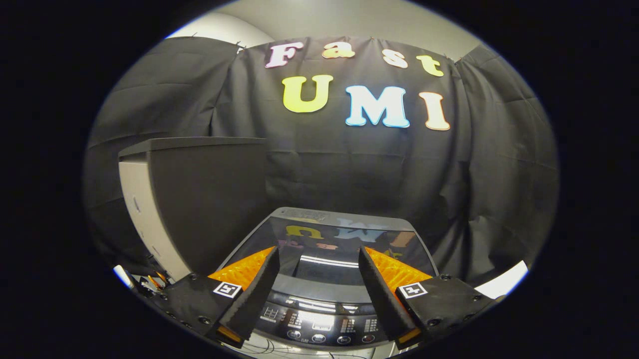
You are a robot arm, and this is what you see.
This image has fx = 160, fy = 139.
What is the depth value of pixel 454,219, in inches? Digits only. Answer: 32.0
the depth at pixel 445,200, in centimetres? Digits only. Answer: 81.7
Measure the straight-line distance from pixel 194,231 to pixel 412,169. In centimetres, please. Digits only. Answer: 95.2
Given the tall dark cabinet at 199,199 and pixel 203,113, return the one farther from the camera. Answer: pixel 203,113
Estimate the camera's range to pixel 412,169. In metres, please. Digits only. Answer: 0.812
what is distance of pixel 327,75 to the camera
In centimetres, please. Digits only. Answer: 78.5
